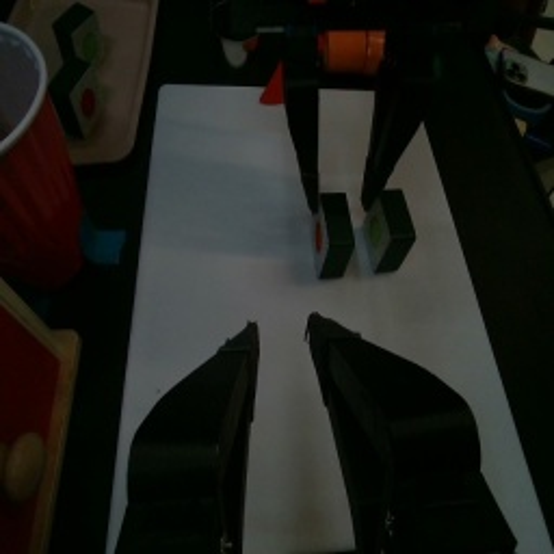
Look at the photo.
Looking at this photo, is the white cutting board at (217, 239) farther from the camera than the spot at pixel (239, 146)?
=> No.
between the spot at pixel (455, 410) and the spot at pixel (301, 195) which is further from camera
=> spot at pixel (301, 195)
Is the spot at pixel (533, 288) at a shallower depth than the spot at pixel (156, 477)?
=> No.
For the spot at pixel (483, 317) and the spot at pixel (334, 46), which is farther from the camera?
=> spot at pixel (334, 46)
What distance separates the spot at pixel (156, 477) from the spot at pixel (301, 195) (inches)? Digits only.
=> 10.2
